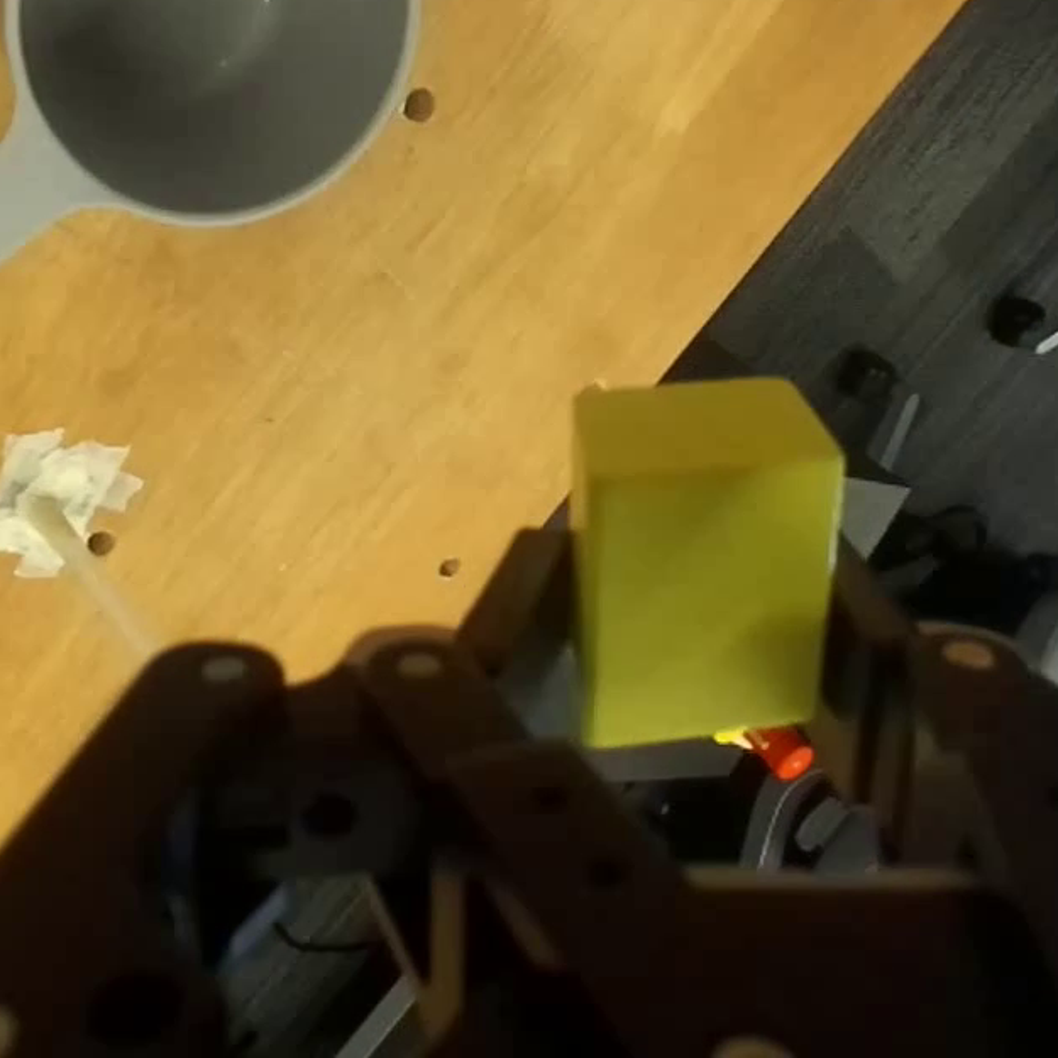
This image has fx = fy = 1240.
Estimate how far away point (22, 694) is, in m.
0.392
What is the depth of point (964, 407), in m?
1.848
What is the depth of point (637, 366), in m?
0.440
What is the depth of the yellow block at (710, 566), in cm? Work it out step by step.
True size ≈ 4.1 cm
Opposite edges: (705, 383), (715, 731)
Size in pixels = √((715 − 705)² + (731 − 383)²) = 348 px
Depth = focal length × true size / size in pixels = 1240 × 4.1 / 348 = 14.6 cm
